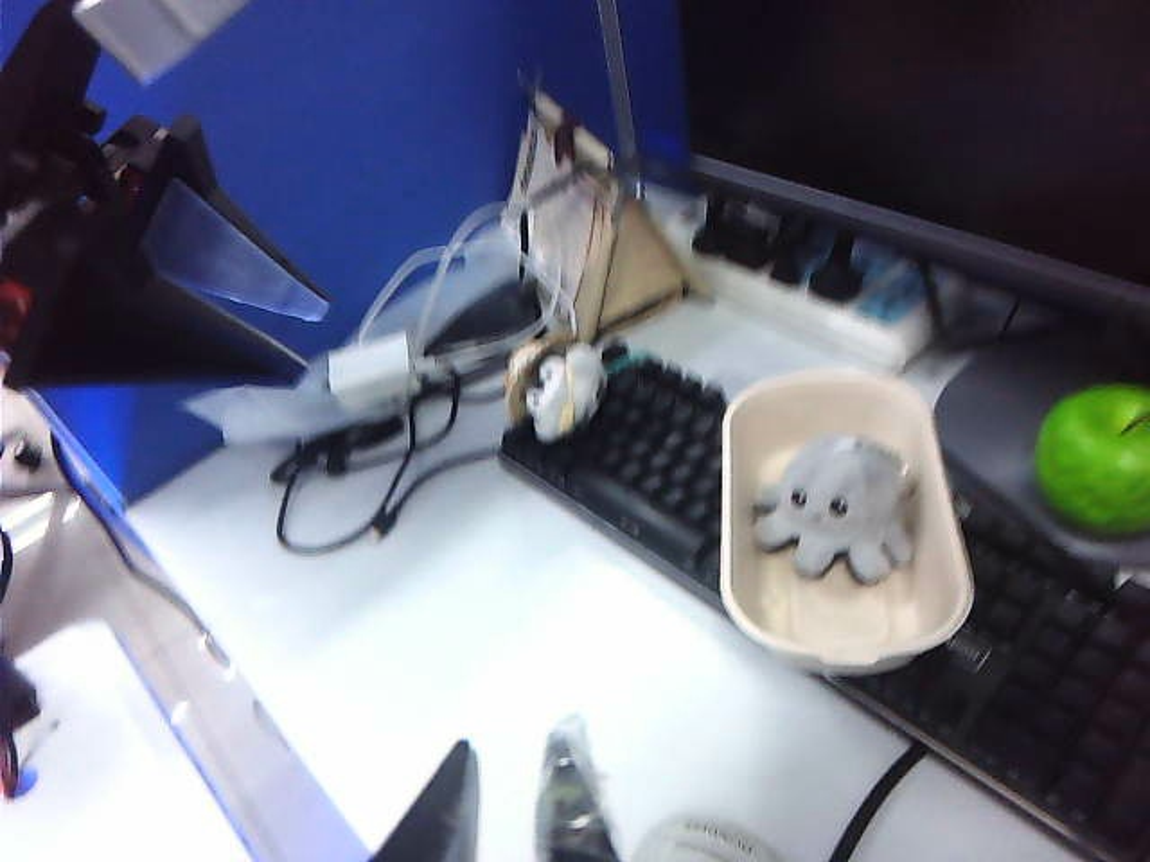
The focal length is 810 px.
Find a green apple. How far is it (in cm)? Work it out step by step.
Location: (1091, 453)
Endpoints: (1092, 387), (1092, 530)
Apparent size = 530 - 387 = 143 px
True size ~ 8.0 cm
Depth = focal length * true size / apparent size = 810 * 8.0 / 143 = 45.3 cm
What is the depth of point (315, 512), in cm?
62.5
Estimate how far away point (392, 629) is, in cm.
53.2
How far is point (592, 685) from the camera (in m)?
0.477
